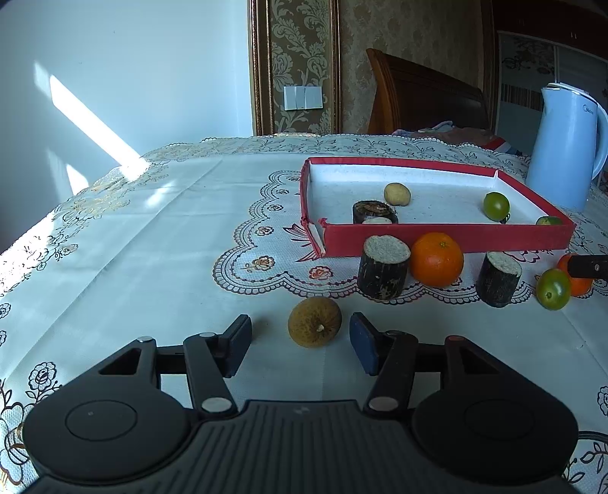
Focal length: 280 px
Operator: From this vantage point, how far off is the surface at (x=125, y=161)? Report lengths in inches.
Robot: About 28.7 in.
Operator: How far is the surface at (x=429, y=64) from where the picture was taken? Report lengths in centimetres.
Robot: About 139.7 cm.
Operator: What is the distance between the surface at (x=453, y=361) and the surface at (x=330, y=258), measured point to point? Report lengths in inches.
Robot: About 6.3 in.
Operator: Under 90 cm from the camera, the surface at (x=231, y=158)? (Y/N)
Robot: Y.
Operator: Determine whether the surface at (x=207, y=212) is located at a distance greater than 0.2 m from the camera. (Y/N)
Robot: Y.
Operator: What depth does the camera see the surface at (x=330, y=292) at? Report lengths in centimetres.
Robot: About 19.5 cm.
